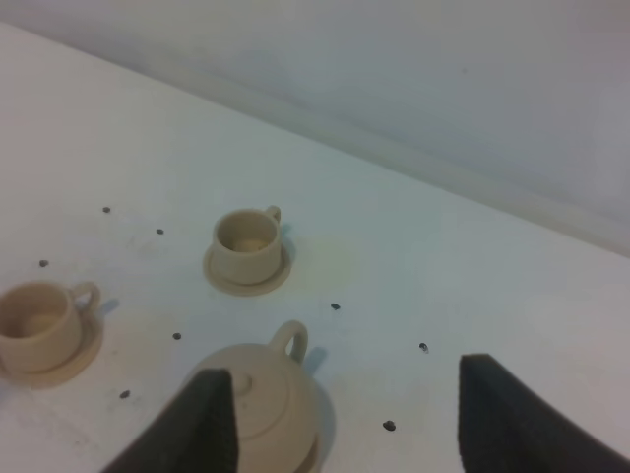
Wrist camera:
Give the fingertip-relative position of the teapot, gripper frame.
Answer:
Head 2.5 centimeters left, 14.7 centimeters down and 17.6 centimeters forward.
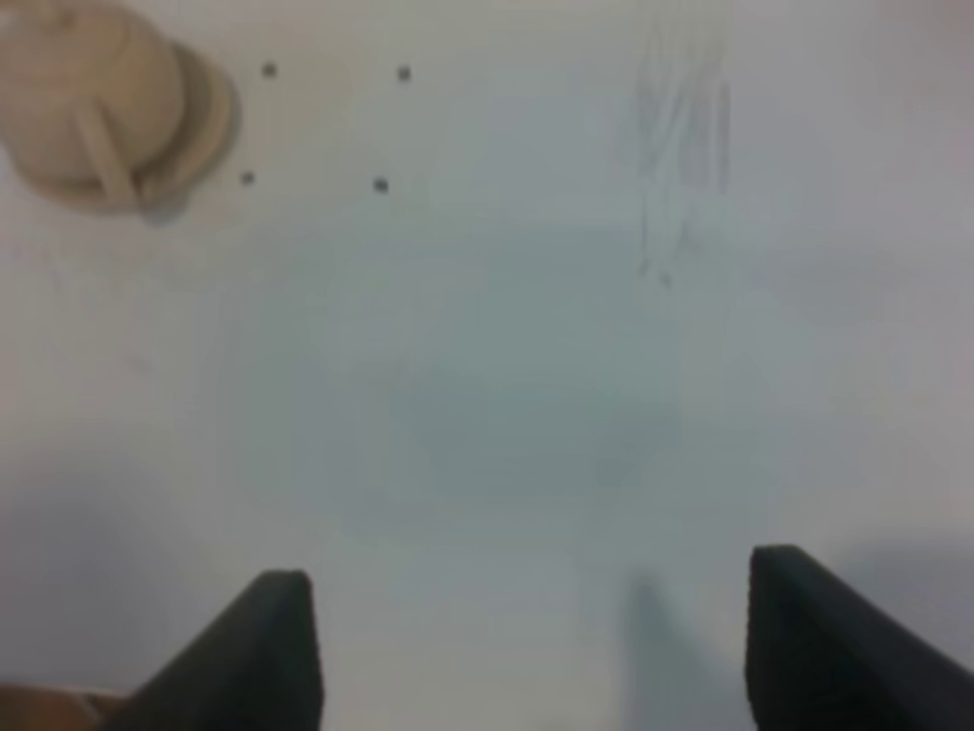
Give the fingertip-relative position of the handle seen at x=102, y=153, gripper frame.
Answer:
Head 17.2 centimeters left, 0.7 centimeters up and 31.7 centimeters forward.
